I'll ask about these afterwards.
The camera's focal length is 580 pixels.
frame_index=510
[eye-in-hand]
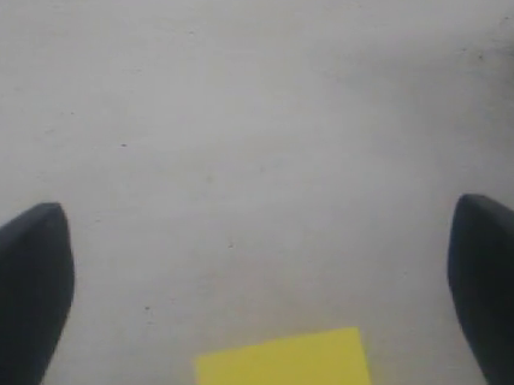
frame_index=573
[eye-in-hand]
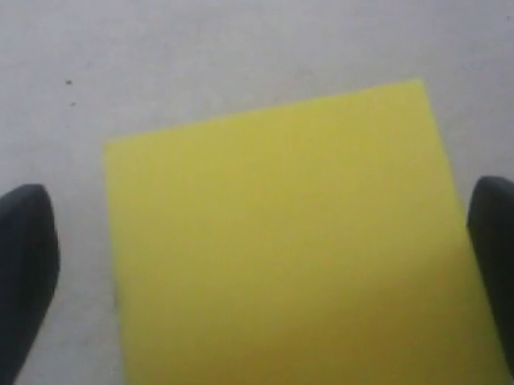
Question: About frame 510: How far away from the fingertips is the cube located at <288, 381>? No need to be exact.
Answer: My estimate: 11 centimetres.

